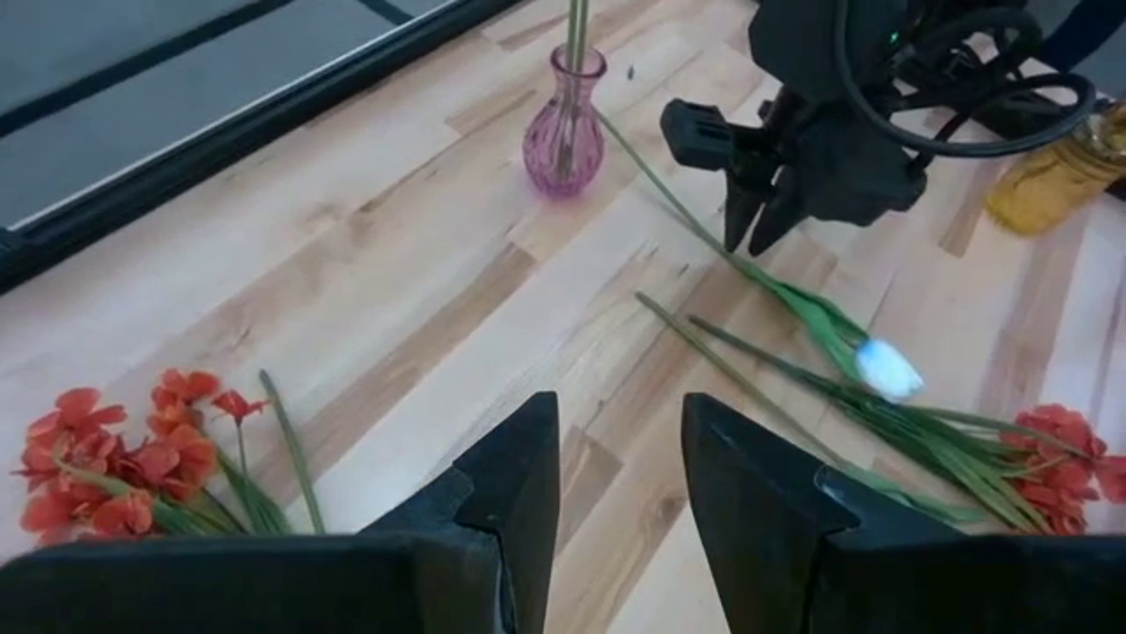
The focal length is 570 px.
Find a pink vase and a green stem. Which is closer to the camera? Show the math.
Pink vase: pixel (565, 143), depth ≈ 40.9 cm
Green stem: pixel (264, 377), depth ≈ 34.5 cm
Comparison: 34.5 < 40.9
Answer: green stem
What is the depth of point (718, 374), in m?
0.396
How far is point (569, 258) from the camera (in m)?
0.427
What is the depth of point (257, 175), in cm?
42.0
